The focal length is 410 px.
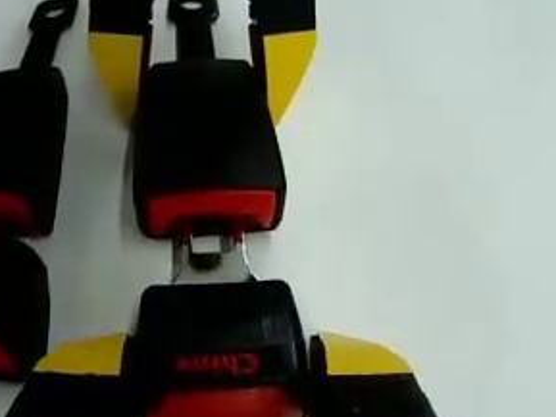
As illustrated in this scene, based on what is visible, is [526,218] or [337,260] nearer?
[337,260]

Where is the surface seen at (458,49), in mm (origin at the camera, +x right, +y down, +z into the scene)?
(133, -107, 254)

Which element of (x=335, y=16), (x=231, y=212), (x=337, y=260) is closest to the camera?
(x=231, y=212)

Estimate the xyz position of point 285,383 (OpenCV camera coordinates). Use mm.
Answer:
(4, 49, 107)

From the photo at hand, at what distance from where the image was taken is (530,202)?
197 mm

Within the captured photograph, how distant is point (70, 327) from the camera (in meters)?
0.13

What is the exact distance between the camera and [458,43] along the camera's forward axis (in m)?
0.26

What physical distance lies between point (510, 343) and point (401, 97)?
14.1 cm

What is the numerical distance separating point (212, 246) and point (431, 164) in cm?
12.1

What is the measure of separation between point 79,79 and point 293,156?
11.4 cm

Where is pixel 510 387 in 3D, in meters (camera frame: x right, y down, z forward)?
(0.105, 0.079, 0.146)

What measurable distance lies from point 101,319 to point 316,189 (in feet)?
0.34

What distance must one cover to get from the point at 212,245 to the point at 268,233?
30 mm

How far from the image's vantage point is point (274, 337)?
0.378 feet

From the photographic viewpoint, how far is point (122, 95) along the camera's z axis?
0.477 feet

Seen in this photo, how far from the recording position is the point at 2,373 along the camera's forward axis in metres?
0.10

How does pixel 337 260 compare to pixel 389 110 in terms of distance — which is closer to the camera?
pixel 337 260

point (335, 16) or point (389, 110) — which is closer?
point (389, 110)

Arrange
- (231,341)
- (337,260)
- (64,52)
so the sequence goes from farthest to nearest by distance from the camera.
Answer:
(64,52)
(337,260)
(231,341)

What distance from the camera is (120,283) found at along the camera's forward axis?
14.0cm

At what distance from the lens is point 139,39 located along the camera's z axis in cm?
13.0

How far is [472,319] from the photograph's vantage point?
0.16 meters

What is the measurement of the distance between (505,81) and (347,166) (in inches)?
6.34
